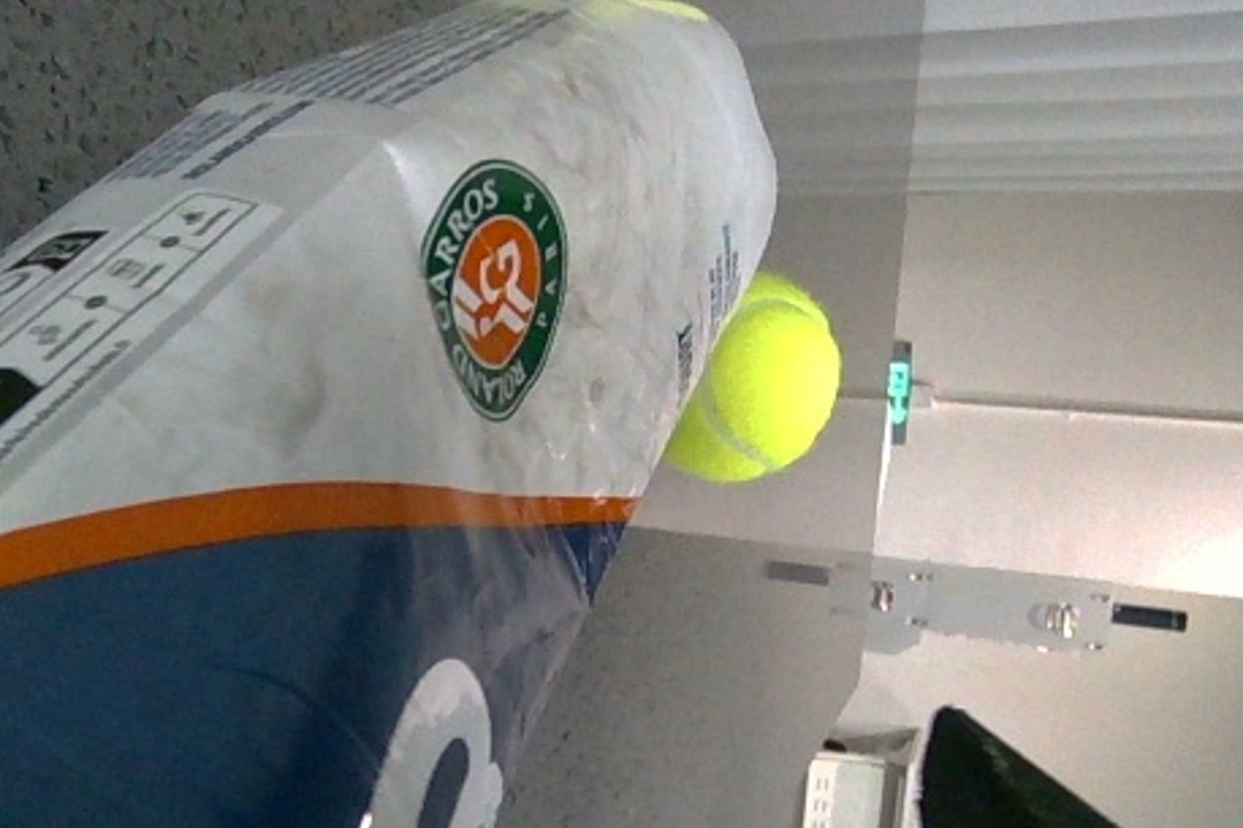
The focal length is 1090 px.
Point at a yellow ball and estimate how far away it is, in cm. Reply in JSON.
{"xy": [761, 400], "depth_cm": 32.8}
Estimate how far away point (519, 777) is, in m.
0.321
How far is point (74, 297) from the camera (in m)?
0.096
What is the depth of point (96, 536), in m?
0.078
